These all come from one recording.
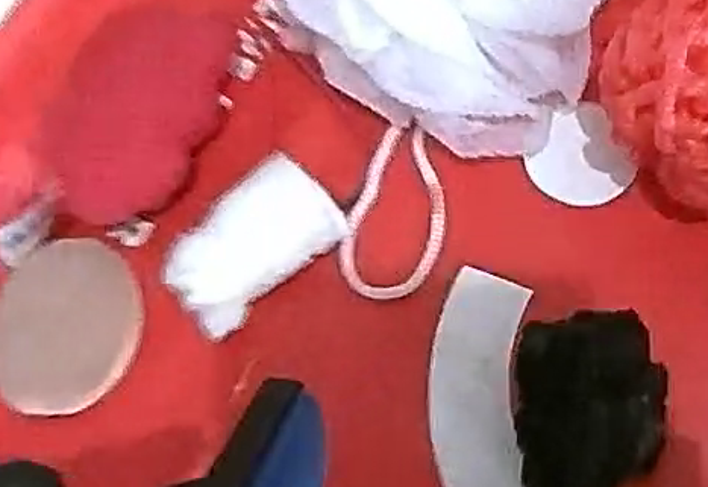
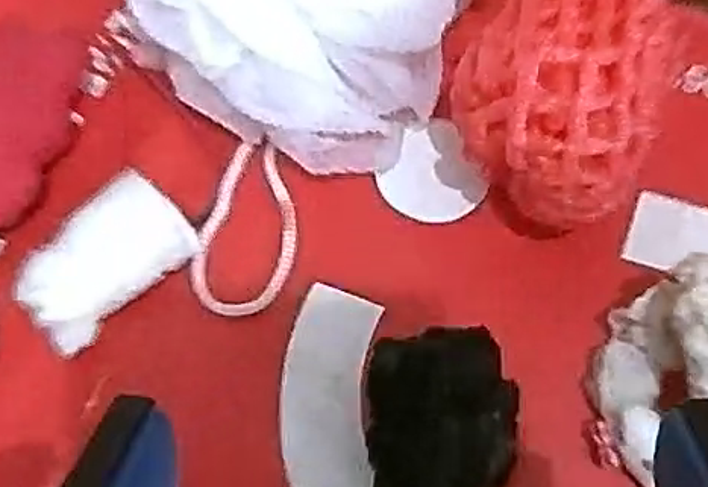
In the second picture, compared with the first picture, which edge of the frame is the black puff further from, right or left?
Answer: Right.
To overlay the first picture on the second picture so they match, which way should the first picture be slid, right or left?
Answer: Left.
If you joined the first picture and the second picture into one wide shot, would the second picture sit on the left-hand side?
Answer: No.
